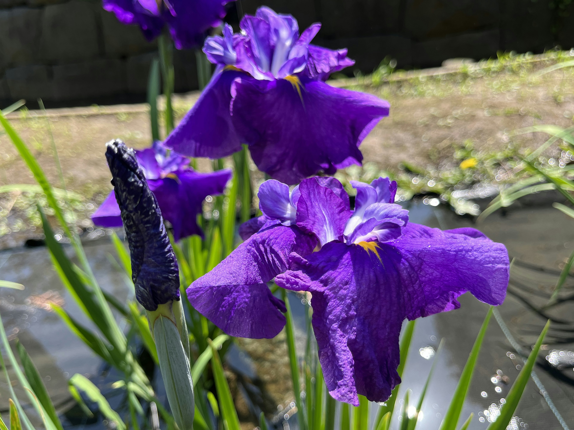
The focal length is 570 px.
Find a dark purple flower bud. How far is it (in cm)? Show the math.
Pixel: (143, 230)
Opposite edges: (117, 140), (164, 303)
Apparent size = sqrt((164 - 117)^2 + (303 - 140)^2) = 170 px
Physical size ≈ 6.4 cm
Distance = focal length * physical size / apparent size = 570 * 6.4 / 170 = 21.5 cm
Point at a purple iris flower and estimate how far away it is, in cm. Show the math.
Pixel: (350, 276)
Opposite edges: (187, 290), (506, 274)
Apparent size = sqrt((506 - 187)^2 + (290 - 274)^2) = 319 px
Physical size ≈ 13.1 cm
Distance = focal length * physical size / apparent size = 570 * 13.1 / 319 = 23.4 cm
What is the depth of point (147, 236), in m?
0.216
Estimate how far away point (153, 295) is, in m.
0.221
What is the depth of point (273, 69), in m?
0.321
